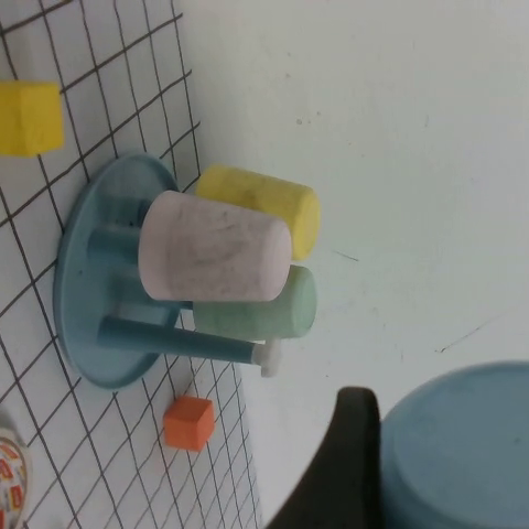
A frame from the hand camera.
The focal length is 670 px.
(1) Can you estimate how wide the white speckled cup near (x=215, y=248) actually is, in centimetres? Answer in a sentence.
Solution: The white speckled cup near (x=215, y=248) measures 6.9 centimetres across.
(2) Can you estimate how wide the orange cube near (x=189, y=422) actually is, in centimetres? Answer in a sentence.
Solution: The orange cube near (x=189, y=422) measures 5.6 centimetres across.
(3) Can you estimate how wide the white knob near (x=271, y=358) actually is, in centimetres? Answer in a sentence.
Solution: The white knob near (x=271, y=358) measures 2.1 centimetres across.
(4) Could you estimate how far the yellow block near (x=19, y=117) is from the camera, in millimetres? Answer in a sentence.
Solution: From the lens, the yellow block near (x=19, y=117) is about 370 millimetres away.
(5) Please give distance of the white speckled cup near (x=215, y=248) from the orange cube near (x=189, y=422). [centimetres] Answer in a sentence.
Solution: The estimated distance from the orange cube near (x=189, y=422) to the white speckled cup near (x=215, y=248) is 27.9 centimetres.
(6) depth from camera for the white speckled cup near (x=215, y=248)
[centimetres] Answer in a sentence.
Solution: From where the picture was taken, the white speckled cup near (x=215, y=248) is about 45.2 centimetres away.
